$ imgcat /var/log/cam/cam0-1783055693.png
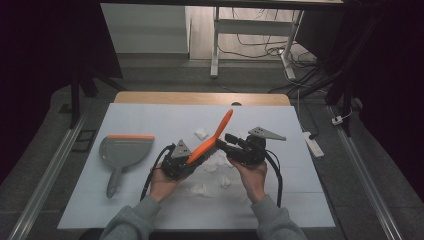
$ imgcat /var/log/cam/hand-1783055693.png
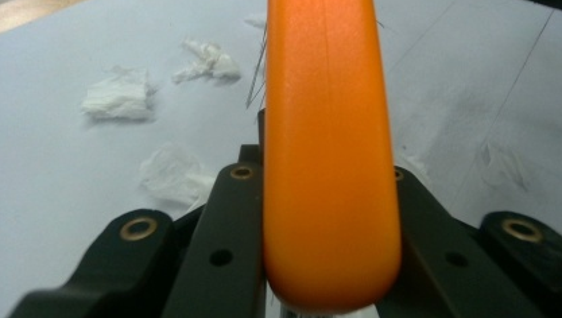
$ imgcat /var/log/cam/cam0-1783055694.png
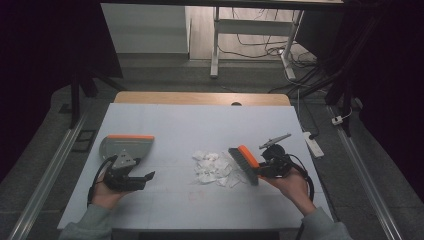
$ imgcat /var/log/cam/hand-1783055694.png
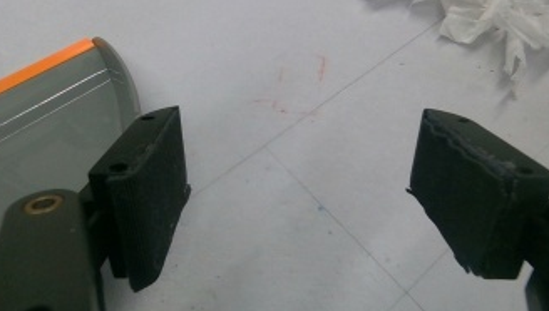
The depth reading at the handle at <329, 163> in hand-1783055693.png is 65mm.
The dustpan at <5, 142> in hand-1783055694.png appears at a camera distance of 183mm.
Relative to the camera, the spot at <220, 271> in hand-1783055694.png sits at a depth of 151mm.
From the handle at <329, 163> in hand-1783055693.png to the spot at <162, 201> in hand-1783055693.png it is 145mm.
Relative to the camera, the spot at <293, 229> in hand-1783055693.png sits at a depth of 62mm.
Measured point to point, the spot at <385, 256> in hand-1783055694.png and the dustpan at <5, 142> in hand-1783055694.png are 191mm apart.
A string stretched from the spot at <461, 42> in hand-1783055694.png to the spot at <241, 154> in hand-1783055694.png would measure 147mm.
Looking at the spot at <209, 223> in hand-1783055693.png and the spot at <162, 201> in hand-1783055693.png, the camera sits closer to the spot at <209, 223> in hand-1783055693.png.
